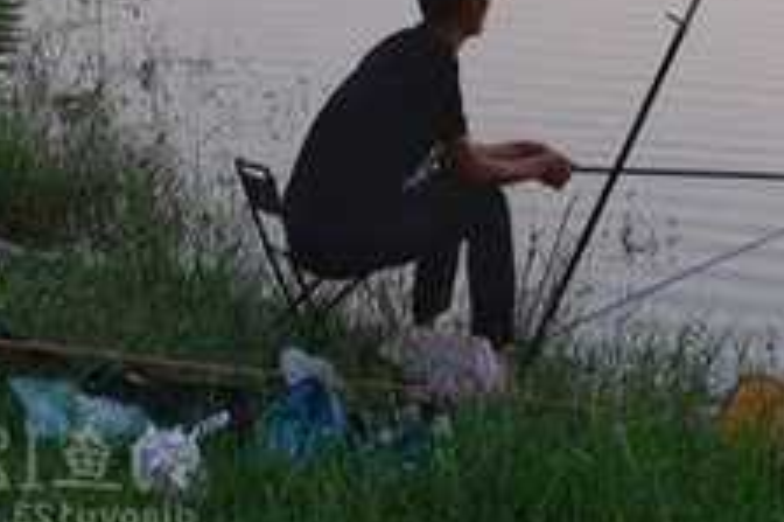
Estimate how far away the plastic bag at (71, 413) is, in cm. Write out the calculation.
Opposite edges: (19, 407), (146, 414)
Physical size ~ 30.0 cm
Size in the image = sqrt((146 - 19)**2 + (414 - 407)**2) = 127 px
Focal length ~ 3140 px
Depth = focal length * physical size / size in the image = 3140 * 30.0 / 127 = 741.7 cm
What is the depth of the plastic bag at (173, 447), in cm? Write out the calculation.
Opposite edges: (135, 484), (229, 411)
Physical size ~ 26.3 cm
Size in the image = sqrt((229 - 135)**2 + (484 - 411)**2) = 119 px
Depth = focal length * physical size / size in the image = 3140 * 26.3 / 119 = 694.0 cm
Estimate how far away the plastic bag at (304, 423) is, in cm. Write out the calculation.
Opposite edges: (261, 421), (348, 421)
Physical size ~ 20.2 cm
Size in the image = 348 - 261 = 87 px
Depth = focal length * physical size / size in the image = 3140 * 20.2 / 87 = 729.1 cm
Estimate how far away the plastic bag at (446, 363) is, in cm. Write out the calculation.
Opposite edges: (387, 358), (505, 358)
Physical size ~ 30.1 cm
Size in the image = 505 - 387 = 118 px
Depth = focal length * physical size / size in the image = 3140 * 30.1 / 118 = 801.0 cm
